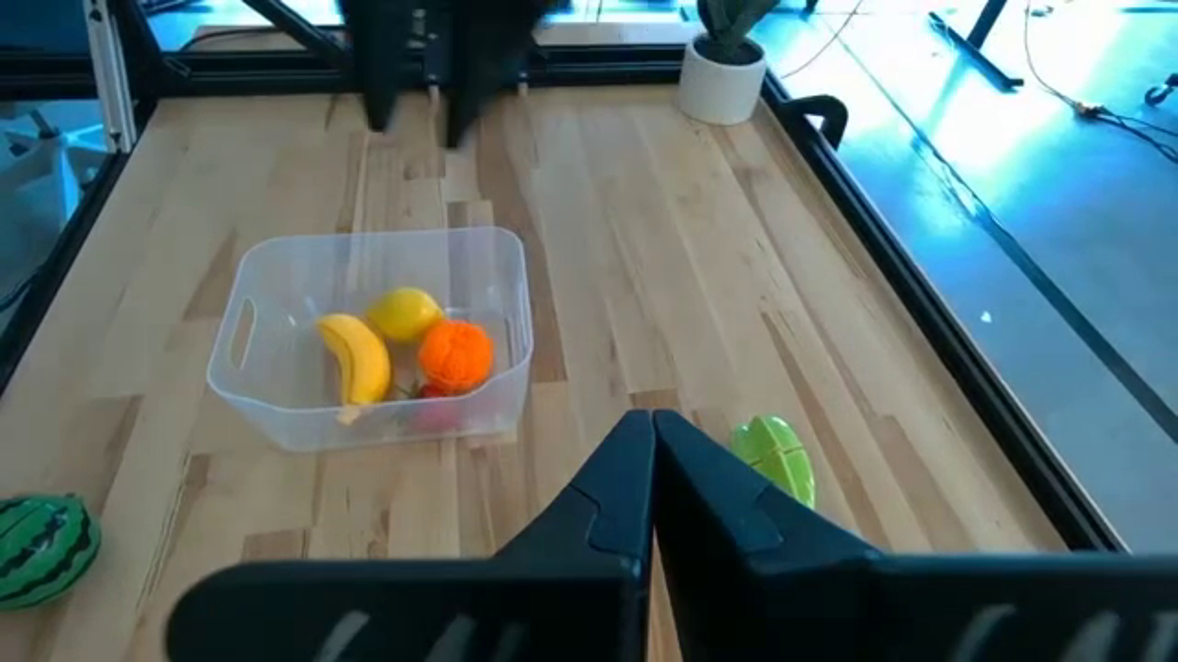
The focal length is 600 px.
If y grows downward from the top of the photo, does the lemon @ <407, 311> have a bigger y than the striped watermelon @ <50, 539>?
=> no
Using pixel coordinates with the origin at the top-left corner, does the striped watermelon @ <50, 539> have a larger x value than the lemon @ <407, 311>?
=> no
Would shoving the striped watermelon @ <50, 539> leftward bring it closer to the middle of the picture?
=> no
